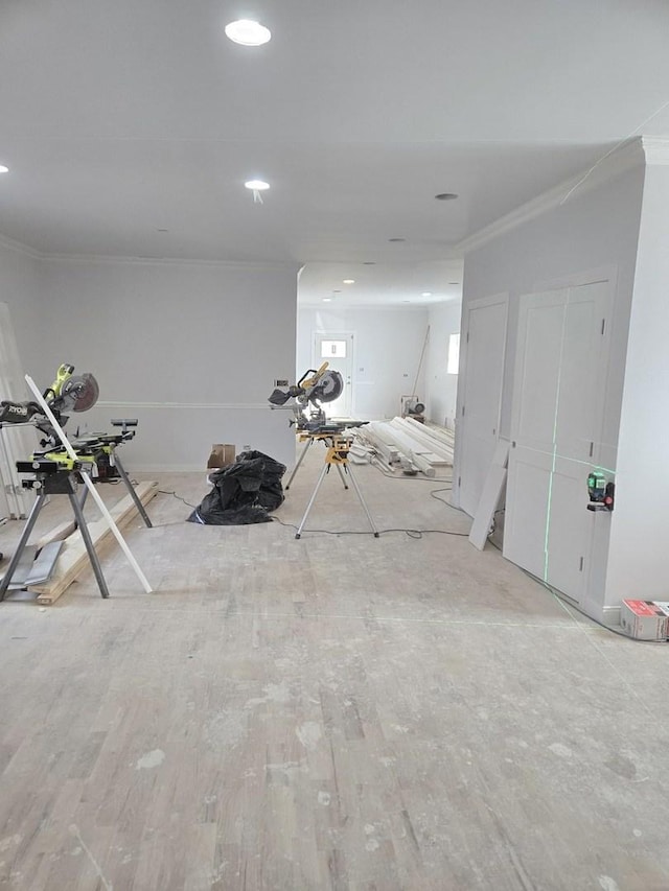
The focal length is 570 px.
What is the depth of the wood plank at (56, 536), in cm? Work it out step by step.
Endpoints: (38, 548), (75, 522)
Real size ≈ 34.5 cm
Apparent size = √((75 − 38)² + (548 − 522)²) = 45 px
Depth = focal length × real size / apparent size = 570 × 34.5 / 45 = 437.0 cm
